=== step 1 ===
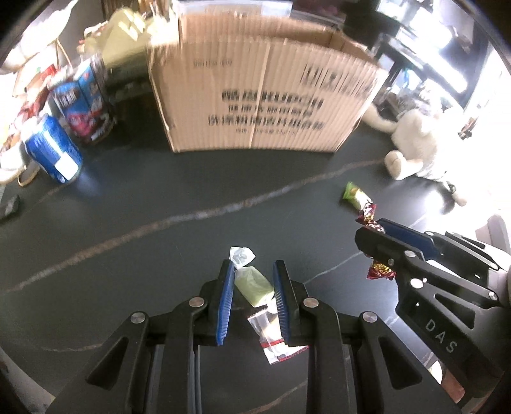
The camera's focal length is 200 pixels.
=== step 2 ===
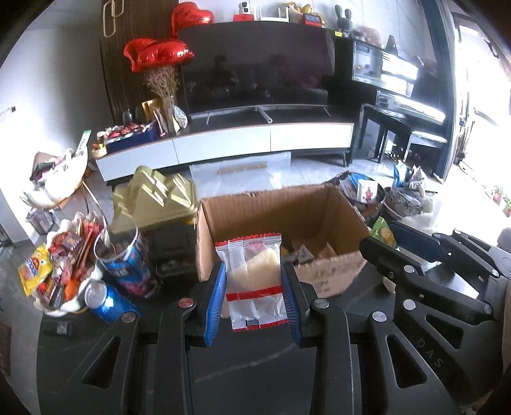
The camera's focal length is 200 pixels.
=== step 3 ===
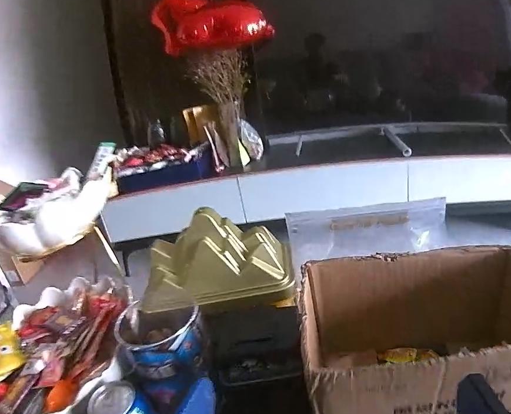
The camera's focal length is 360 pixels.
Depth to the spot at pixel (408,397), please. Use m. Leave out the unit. 0.235
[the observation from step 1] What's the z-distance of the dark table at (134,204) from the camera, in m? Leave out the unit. 0.205
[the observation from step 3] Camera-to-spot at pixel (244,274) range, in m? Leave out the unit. 0.438
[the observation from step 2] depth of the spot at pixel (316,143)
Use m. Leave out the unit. 1.330
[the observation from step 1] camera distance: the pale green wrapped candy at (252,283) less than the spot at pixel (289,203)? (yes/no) yes
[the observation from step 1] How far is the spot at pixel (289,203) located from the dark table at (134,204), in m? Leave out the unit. 0.187
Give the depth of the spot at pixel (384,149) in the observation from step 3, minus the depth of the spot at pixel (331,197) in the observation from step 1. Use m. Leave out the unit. 1.144
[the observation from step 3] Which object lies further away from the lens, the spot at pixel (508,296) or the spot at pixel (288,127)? spot at pixel (288,127)
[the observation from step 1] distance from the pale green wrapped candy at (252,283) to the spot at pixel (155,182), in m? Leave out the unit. 0.178
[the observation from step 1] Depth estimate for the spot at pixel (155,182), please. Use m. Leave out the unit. 0.219
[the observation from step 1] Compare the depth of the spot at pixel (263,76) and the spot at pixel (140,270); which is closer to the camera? spot at pixel (263,76)
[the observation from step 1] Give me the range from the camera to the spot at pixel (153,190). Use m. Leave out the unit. 0.214
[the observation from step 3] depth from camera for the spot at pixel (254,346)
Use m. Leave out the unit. 0.367
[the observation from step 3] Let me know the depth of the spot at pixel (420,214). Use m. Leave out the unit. 0.417
